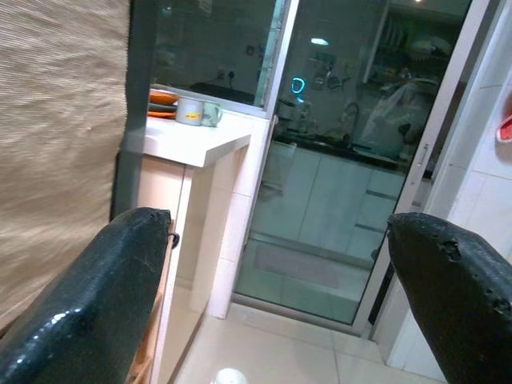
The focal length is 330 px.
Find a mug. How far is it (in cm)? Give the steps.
Position in the image: (189, 114)
Edges: (177, 108), (202, 113)
Apparent size = sqrt((202 - 177)^2 + (113 - 108)^2) = 25 px
Physical size ≈ 7.2 cm
Distance = focal length * physical size / apparent size = 330 * 7.2 / 25 = 95.0 cm
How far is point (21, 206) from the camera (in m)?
0.29
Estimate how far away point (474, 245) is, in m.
0.07
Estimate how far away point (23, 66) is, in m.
0.26
